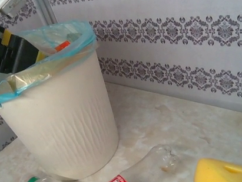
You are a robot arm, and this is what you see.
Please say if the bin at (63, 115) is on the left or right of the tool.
left
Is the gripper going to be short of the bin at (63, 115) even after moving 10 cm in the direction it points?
yes
